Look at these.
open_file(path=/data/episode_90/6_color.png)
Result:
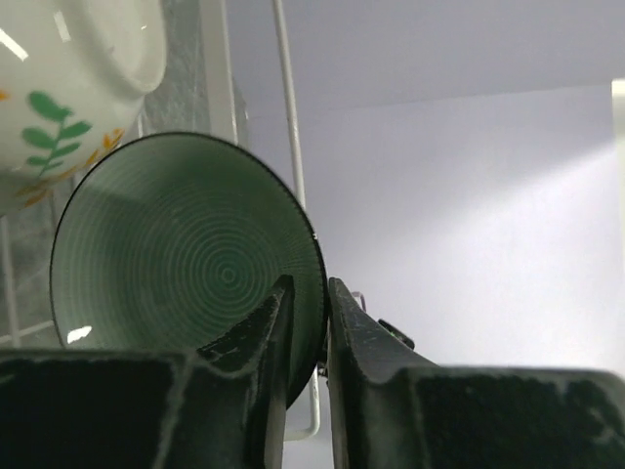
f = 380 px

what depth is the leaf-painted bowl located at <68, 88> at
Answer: 9.8 cm.
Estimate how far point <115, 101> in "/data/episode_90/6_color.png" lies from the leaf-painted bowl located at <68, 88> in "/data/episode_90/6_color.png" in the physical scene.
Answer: 1.4 cm.
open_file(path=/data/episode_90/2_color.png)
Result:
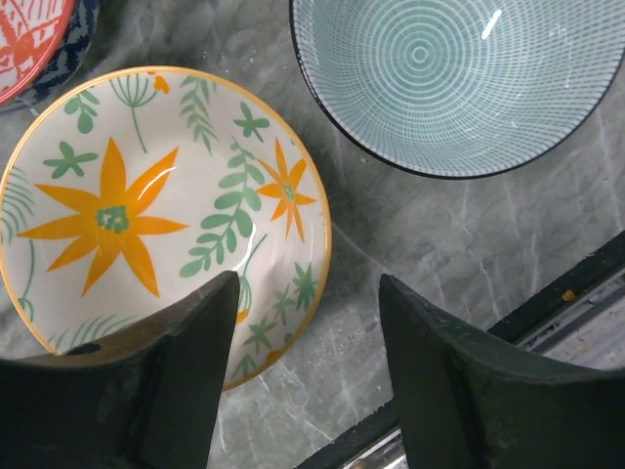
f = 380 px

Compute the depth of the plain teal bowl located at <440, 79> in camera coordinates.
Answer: 17.0 cm.
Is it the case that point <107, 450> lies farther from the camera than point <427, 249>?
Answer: No.
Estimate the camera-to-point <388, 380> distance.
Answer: 19.9 cm.
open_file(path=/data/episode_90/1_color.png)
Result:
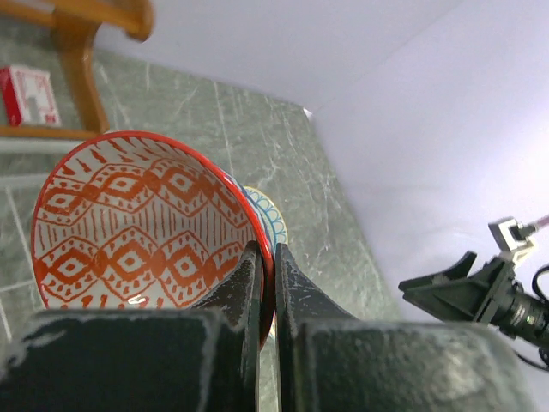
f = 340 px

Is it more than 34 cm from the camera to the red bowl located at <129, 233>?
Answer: No.
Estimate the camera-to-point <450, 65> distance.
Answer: 74.2 cm.
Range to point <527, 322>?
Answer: 40.4 cm.
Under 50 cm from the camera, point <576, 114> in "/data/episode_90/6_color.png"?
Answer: No.
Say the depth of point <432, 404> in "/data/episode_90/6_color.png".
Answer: 3.2 cm.
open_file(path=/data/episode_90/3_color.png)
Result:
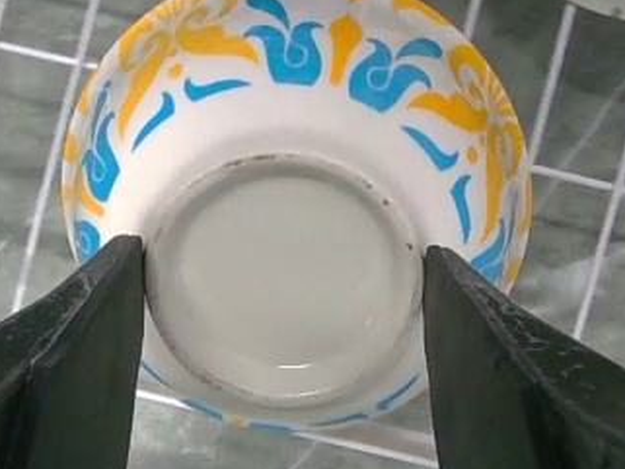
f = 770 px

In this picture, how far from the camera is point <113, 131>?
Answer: 15.4 cm.
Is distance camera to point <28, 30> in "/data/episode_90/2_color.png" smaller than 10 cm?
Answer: No.
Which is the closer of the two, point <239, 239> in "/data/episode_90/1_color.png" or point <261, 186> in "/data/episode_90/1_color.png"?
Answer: Point <239, 239> in "/data/episode_90/1_color.png".
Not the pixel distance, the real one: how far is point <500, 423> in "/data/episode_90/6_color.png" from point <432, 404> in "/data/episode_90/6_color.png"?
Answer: 0.6 cm.
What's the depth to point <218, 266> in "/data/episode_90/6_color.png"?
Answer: 17.1 cm.
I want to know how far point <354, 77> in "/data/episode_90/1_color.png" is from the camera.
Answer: 86.6 cm.
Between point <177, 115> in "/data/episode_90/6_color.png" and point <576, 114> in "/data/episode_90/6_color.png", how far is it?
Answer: 91.1 cm.
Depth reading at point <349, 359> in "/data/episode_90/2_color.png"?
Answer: 19.8 cm.
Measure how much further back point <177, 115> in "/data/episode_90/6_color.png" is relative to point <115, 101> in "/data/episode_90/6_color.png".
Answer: 27.8 cm.
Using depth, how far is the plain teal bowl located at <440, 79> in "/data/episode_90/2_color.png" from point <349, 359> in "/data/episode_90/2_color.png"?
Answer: 14.2 cm.
